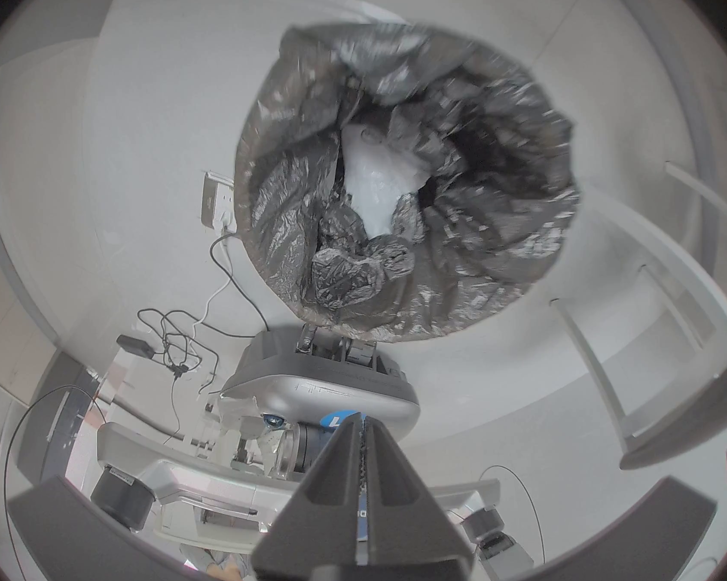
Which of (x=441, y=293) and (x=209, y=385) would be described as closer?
(x=441, y=293)

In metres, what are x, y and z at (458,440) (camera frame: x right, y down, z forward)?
(0.684, 1.054, 1.294)

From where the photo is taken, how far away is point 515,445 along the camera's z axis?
0.961 m

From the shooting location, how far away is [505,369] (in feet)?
2.425

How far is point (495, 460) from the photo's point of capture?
1004mm

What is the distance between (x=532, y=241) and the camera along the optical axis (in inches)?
5.24

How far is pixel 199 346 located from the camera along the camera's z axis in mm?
696

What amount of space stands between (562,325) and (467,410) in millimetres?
703

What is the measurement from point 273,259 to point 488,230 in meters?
0.160

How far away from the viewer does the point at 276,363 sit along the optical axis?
1.247 feet

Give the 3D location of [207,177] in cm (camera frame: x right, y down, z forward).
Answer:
(-27.5, -20.7, 32.2)

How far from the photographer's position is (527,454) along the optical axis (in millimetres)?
869

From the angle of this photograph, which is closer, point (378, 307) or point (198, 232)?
point (378, 307)

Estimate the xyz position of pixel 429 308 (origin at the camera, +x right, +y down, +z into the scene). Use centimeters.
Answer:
(5.9, 1.5, 19.3)

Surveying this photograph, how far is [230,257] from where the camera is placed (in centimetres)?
44.5

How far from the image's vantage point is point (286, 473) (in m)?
0.283

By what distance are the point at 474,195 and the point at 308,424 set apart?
0.440 meters

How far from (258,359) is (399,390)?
0.309 metres

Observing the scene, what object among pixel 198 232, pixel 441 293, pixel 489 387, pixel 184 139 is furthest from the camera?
pixel 489 387

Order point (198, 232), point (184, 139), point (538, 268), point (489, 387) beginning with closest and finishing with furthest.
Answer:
point (538, 268) < point (184, 139) < point (198, 232) < point (489, 387)

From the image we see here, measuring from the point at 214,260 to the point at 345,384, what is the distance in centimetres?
39.5

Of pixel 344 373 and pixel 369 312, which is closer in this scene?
pixel 369 312

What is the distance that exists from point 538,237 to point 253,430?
2.130 feet
